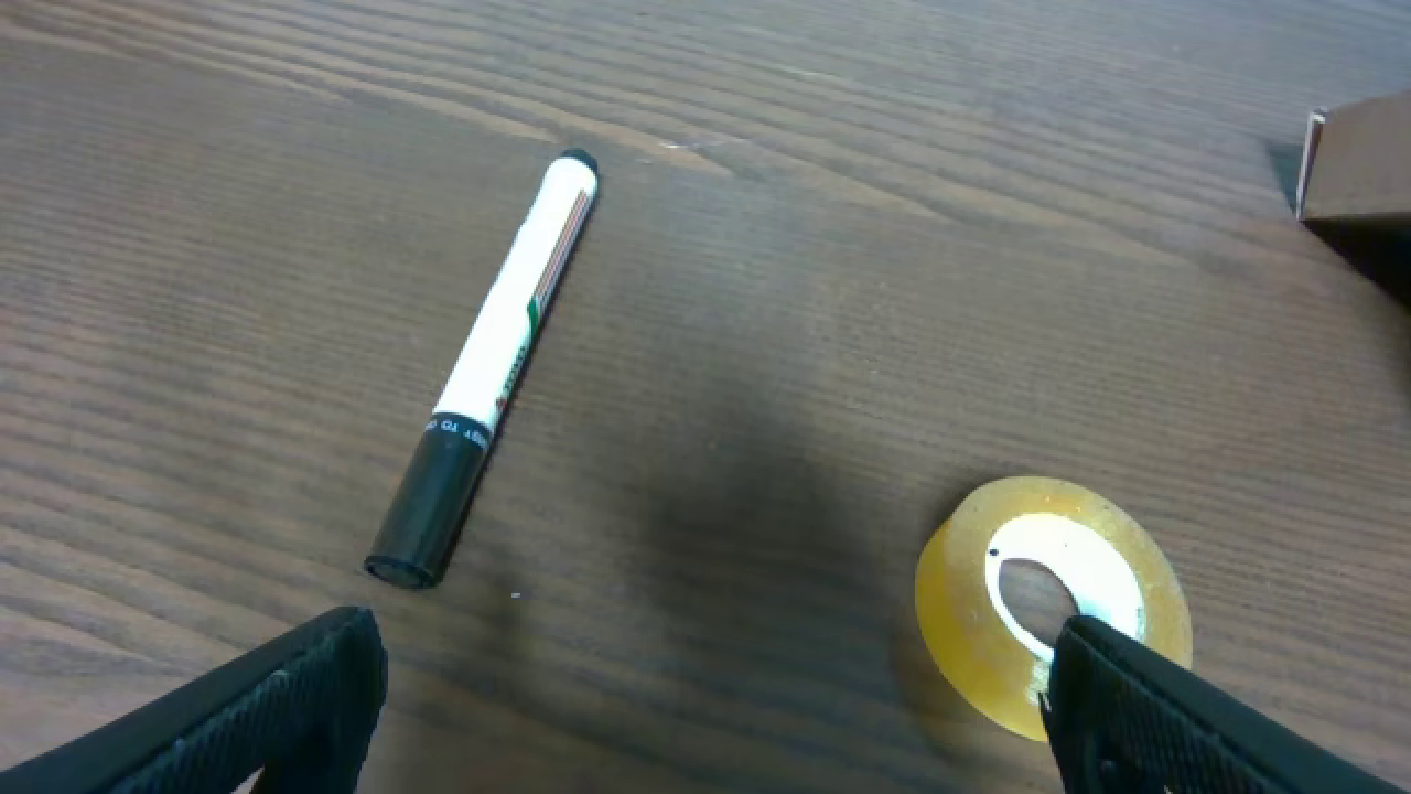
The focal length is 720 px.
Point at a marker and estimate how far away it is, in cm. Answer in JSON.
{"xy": [408, 559], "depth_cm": 15.4}
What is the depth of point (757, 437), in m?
0.190
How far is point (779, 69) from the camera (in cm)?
28.3
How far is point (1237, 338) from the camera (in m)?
0.226
